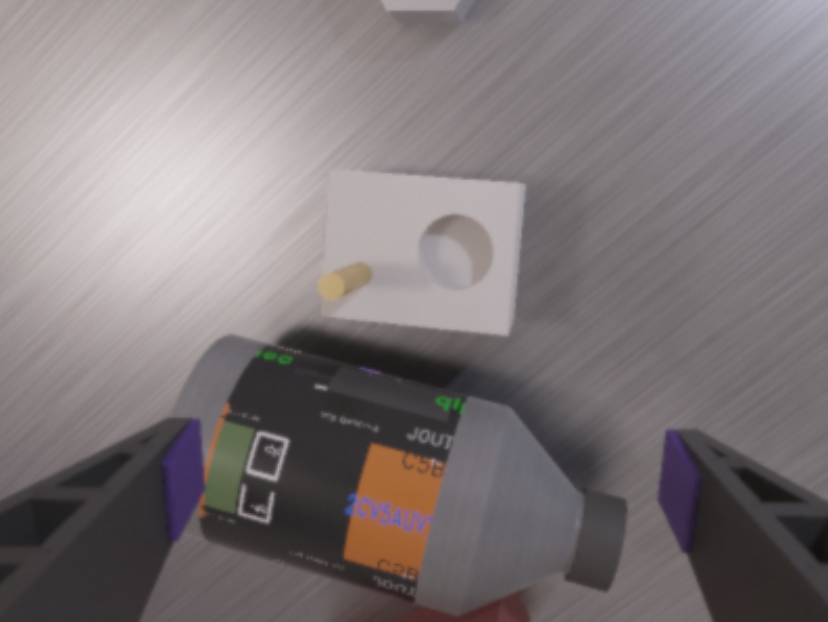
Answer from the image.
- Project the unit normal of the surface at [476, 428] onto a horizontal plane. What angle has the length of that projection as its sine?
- 64 deg.
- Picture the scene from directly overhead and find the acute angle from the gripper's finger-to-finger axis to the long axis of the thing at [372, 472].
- 11 deg.
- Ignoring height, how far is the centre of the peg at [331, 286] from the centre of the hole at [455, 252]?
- 3 cm.
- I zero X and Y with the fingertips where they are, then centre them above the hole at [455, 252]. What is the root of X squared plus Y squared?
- 3 cm.
